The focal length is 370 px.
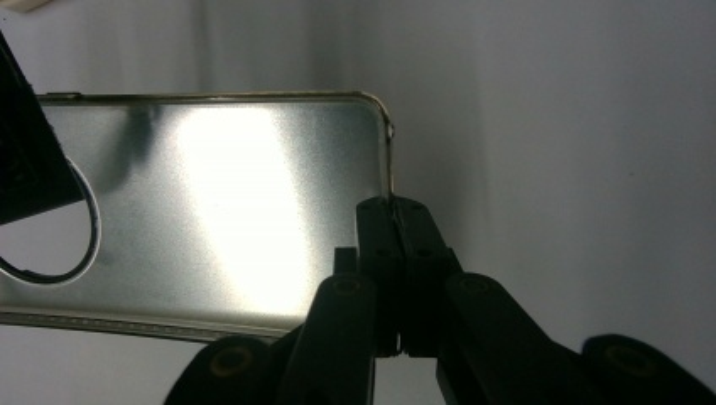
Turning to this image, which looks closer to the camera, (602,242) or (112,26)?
(602,242)

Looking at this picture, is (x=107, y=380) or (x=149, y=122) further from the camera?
(x=107, y=380)

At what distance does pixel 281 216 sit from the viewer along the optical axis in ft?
0.350

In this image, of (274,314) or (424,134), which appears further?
(424,134)

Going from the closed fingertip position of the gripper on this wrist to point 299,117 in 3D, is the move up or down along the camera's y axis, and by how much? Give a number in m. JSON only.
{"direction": "up", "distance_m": 0.031}

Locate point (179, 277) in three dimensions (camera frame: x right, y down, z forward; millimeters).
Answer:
(-56, 24, 115)

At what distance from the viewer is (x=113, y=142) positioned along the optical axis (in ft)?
0.361

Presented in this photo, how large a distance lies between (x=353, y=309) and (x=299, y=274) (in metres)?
0.052

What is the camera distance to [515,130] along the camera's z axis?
144 millimetres

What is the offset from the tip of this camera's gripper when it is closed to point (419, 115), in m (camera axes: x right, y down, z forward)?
(0.017, -0.045, 0.044)

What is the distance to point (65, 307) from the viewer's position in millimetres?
133

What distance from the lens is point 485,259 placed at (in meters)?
0.151

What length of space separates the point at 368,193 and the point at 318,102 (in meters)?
0.028

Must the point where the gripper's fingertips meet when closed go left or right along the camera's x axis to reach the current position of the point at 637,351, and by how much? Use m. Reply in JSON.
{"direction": "right", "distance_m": 0.034}

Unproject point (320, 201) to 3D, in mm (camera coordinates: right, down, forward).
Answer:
(-11, 0, 104)

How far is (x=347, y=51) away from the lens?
16.7 centimetres

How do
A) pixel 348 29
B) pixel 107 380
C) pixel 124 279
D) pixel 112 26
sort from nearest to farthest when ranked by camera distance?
pixel 124 279
pixel 348 29
pixel 112 26
pixel 107 380

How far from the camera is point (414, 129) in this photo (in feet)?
0.520

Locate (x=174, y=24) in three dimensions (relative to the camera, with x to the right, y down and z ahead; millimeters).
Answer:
(-102, -100, 203)

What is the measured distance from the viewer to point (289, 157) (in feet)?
0.334

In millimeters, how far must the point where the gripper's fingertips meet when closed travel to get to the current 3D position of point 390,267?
39

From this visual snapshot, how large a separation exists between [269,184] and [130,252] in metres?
0.053

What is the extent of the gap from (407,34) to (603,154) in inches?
3.55

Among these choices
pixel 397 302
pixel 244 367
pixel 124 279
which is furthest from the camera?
pixel 124 279

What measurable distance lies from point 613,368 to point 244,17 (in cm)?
20.2

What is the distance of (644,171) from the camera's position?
0.129 meters
